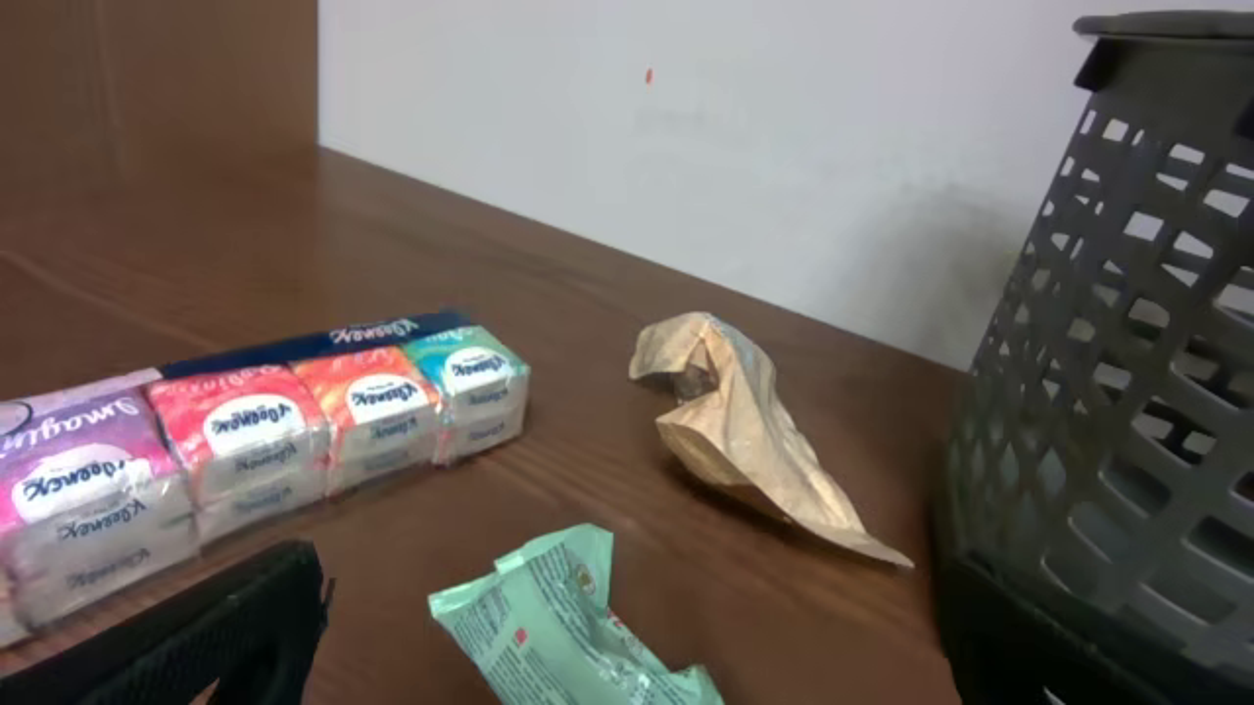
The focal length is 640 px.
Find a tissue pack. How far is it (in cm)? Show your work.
Position in the image: (377, 398)
Edge pixels: (357, 352), (391, 471)
Size in the image = sqrt((391 - 357)^2 + (471 - 352)^2) = 124 px
True size: about 6.0 cm
Distance from the camera = focal length * true size / size in the image = 640 * 6.0 / 124 = 31.0 cm
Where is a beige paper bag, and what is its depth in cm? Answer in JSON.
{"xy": [733, 437], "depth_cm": 34.2}
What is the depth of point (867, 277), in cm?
58.7
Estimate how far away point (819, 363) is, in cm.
54.4
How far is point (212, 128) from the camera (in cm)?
57.8
